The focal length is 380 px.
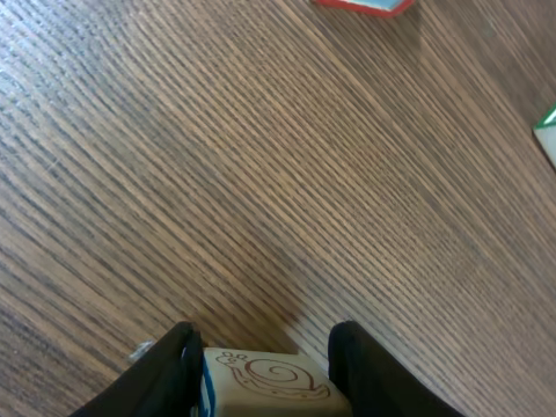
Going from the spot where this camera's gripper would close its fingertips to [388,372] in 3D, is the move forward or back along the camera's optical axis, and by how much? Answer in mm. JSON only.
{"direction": "back", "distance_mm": 28}

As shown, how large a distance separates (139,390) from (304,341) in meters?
0.06

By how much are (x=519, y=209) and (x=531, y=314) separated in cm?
4.0

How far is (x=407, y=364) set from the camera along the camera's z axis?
0.404ft

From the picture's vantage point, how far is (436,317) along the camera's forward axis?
0.419 ft

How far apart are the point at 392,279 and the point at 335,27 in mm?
82

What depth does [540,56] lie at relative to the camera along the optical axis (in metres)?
0.15

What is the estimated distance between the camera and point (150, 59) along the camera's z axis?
0.10 m

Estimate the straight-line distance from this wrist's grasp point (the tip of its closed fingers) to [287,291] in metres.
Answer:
0.02

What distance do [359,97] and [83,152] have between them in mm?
82

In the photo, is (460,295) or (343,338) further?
(460,295)

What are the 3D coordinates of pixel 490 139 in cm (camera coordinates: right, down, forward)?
(7.8, -2.5, 13.9)

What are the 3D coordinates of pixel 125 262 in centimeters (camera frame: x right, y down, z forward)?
(-3.9, 1.4, 9.5)

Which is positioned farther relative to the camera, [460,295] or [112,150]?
[460,295]

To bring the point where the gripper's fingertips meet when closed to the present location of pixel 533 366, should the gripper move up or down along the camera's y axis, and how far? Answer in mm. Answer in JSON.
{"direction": "down", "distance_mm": 26}

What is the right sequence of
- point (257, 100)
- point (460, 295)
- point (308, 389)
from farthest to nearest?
point (460, 295), point (257, 100), point (308, 389)

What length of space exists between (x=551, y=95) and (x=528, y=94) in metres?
0.01

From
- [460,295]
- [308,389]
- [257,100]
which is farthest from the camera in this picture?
[460,295]

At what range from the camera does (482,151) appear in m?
0.14

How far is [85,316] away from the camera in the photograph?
9.1cm

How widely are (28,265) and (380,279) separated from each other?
0.322 feet

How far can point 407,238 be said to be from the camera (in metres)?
0.12

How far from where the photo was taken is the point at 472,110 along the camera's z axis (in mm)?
136

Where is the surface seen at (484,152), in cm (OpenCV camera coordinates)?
(7.5, -2.0, 13.8)

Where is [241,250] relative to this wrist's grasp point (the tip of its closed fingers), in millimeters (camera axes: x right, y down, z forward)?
(-7, -22, 10)

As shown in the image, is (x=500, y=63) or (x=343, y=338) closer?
(x=343, y=338)

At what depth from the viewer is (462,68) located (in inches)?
5.33
